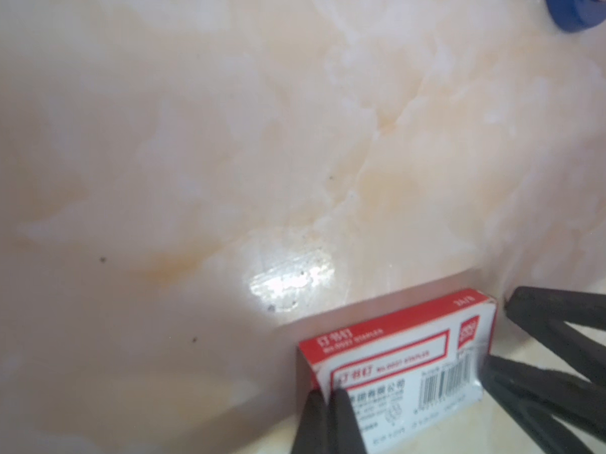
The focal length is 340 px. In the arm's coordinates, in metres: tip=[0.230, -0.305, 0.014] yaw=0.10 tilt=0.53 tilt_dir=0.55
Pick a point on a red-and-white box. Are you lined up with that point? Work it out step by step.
Red-and-white box: at (403, 360)
Spot straight below the gripper: (310, 390)
Offset right in the image ≈ 0.026 m
Offset up in the image ≈ 0.007 m
Image right, in the arm's axes = (cos(yaw), sin(yaw)) = (cos(0.10), sin(0.10)) = (0.995, 0.100)
Image up, in the arm's axes = (-sin(yaw), cos(yaw)) = (-0.100, 0.995)
Move = offset right · image right + offset up · image up = 0.026 · (0.995, 0.100) + 0.007 · (-0.100, 0.995) = (0.025, 0.010) m
Goal = tip + move = (0.230, -0.305) + (0.025, 0.010) = (0.255, -0.295) m
Distance to move = √(0.025² + 0.010²) = 0.027 m
Lined up (within 0.02 m)? 0.027 ≥ 0.02, so no
